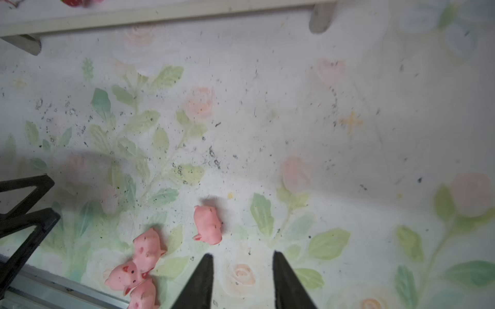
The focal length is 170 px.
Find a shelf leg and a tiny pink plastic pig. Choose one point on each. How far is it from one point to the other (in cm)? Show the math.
Shelf leg: at (323, 10), depth ~ 19.4 cm
Tiny pink plastic pig: at (207, 221), depth ~ 20.6 cm
Difference across the image ~ 26.1 cm
Depth difference = 20.6 - 19.4 = 1.2 cm
Total distance = sqrt(difference across the image**2 + depth difference**2) = sqrt(26.1**2 + 1.2**2) = 26.1 cm
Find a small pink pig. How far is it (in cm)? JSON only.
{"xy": [143, 294], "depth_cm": 21.9}
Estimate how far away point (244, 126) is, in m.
0.23
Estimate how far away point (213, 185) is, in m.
0.24
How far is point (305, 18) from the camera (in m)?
0.23
